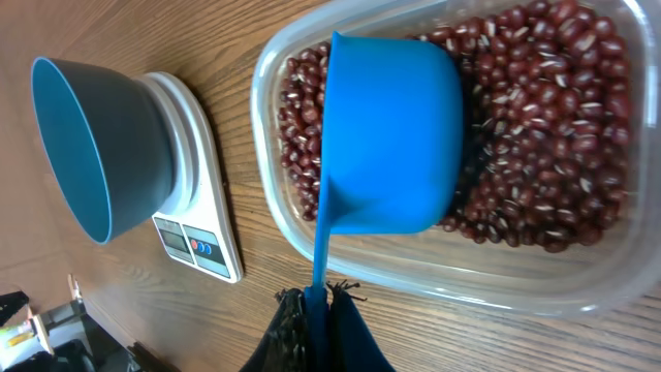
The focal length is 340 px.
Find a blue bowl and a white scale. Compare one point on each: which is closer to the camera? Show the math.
Blue bowl: at (99, 120), depth ≈ 24.4 cm
White scale: at (191, 220), depth ≈ 35.4 cm
Comparison: 24.4 < 35.4
Closer to the camera: blue bowl
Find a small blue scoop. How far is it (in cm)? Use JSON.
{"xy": [394, 112], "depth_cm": 11.5}
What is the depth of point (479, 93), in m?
0.133
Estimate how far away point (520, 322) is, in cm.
18.5
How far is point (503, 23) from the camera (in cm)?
12.1
